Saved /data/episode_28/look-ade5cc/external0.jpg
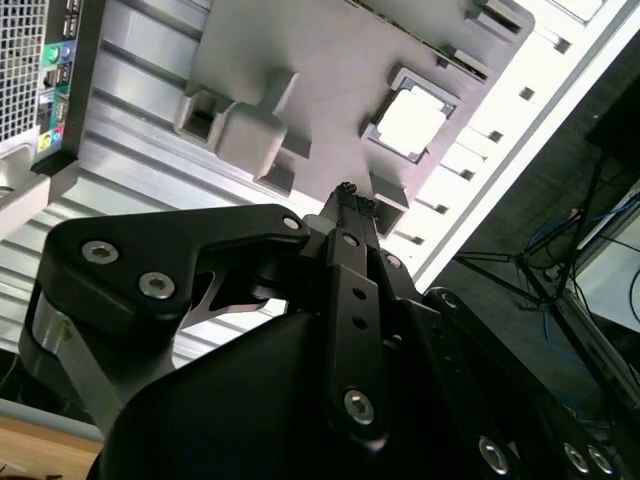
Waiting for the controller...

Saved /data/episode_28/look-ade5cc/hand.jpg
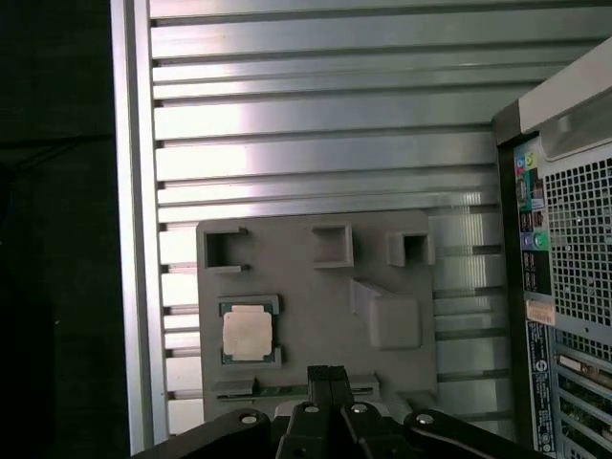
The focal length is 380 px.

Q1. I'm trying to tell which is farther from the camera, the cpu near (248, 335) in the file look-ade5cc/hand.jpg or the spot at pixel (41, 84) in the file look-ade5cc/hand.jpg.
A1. It's the spot at pixel (41, 84) in the file look-ade5cc/hand.jpg.

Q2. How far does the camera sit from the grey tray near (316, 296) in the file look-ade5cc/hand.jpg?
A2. Depth: 13.9 inches.

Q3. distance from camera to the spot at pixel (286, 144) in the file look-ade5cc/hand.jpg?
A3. 14.4 inches from the camera.

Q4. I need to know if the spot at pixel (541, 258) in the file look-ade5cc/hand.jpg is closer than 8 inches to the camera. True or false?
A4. False

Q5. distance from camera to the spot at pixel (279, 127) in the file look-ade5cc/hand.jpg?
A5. Estimated at 14.4 inches.

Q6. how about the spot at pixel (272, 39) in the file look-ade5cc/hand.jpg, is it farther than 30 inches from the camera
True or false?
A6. False

